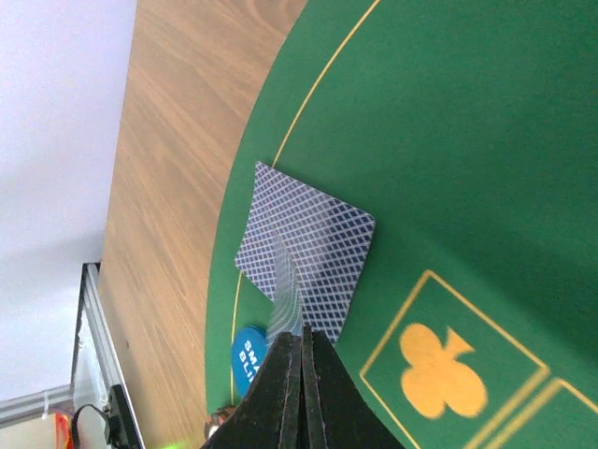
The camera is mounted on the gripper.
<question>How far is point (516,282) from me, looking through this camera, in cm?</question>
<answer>I'd say 10.3cm.</answer>
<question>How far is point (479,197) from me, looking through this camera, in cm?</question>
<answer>I'd say 11.0cm.</answer>
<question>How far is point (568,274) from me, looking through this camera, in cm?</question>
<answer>I'd say 9.3cm.</answer>
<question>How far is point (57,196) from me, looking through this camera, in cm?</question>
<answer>I'd say 46.2cm.</answer>
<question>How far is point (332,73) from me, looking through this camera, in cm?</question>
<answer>I'd say 15.7cm.</answer>
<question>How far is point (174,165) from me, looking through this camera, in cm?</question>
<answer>I'd say 29.5cm.</answer>
